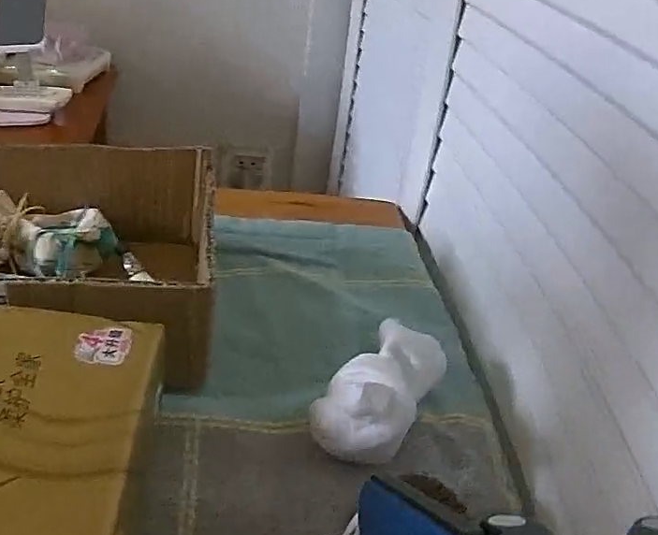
Point to the teal mat. -> (292, 270)
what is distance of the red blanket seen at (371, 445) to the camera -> This photo doesn't show any red blanket.
Is the separation between the yellow carton seen at (29, 447) and the camera under 10 cm? (Y/N) -> N.
